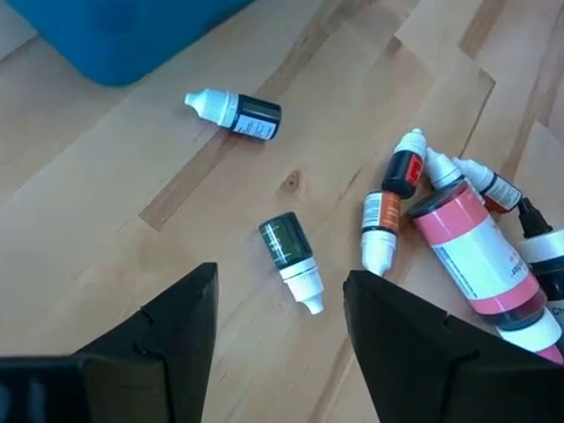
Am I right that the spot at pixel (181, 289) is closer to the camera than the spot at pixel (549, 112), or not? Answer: yes
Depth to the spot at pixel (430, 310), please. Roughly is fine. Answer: Maybe 8 cm.
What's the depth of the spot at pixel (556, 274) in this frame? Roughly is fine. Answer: Looks like 24 cm.
